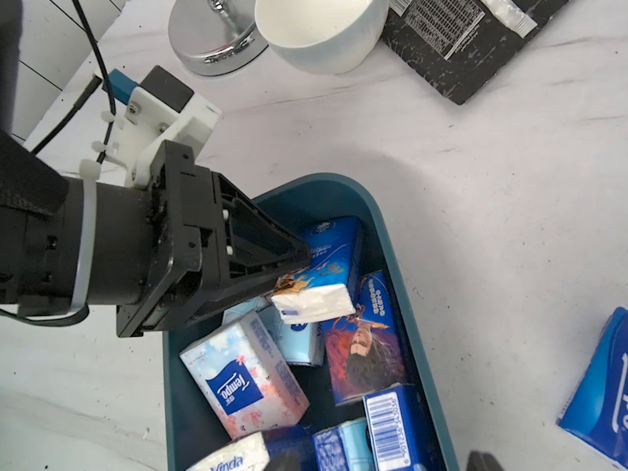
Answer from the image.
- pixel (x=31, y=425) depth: 0.397 meters.
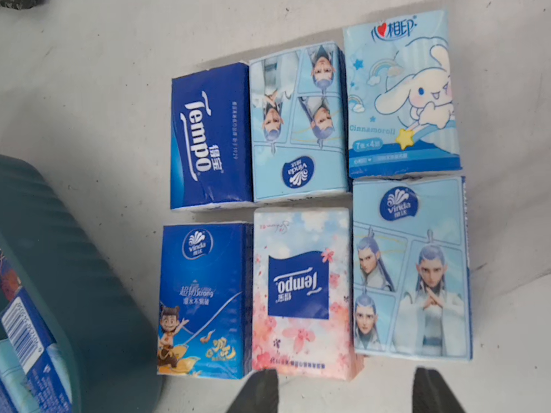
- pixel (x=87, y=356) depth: 0.203 meters.
